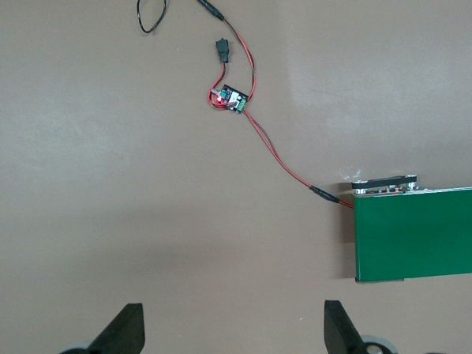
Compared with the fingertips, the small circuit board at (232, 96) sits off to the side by 0.03 m to the left.
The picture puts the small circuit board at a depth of 0.55 m.
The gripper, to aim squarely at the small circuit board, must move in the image up.
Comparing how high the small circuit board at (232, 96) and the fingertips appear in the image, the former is higher.
